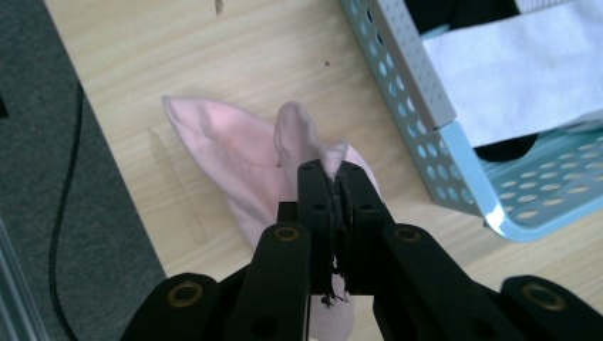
The camera is separated from the spot at 492,41 by 8.3 inches.
Taking depth into account, the soft pink cloth located at 235,159 and the spot at 568,78 are 9.0 inches apart.
When the soft pink cloth located at 235,159 and the spot at 256,270 are compared by distance to the camera, the closer is the spot at 256,270.
Between the spot at 239,193 and the spot at 29,270, the one more in the foreground is the spot at 239,193.
